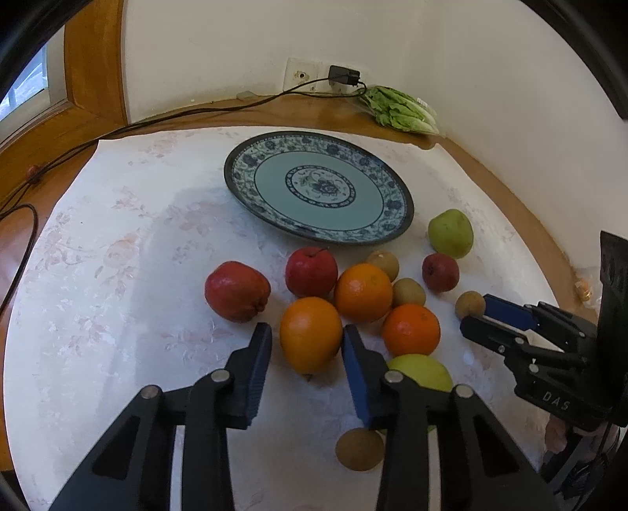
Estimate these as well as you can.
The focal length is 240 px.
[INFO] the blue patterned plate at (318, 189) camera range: 8.3 inches.
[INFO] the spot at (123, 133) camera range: 10.2 inches.
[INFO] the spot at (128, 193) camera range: 6.8 inches.
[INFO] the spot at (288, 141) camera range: 9.6 inches.
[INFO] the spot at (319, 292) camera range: 5.3 inches.
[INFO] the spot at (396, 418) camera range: 2.3 inches.
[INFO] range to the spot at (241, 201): 6.3 inches.
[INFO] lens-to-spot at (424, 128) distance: 16.2 inches.
